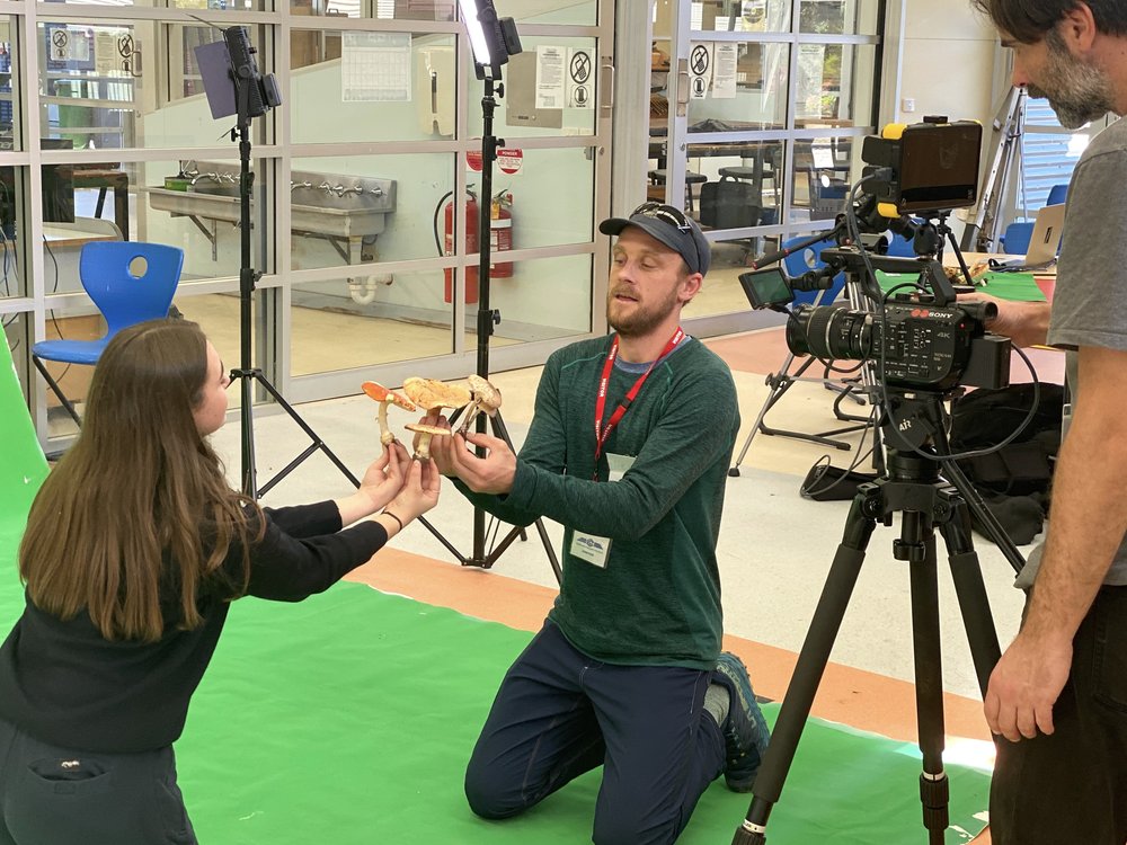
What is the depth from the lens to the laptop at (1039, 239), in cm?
595.7
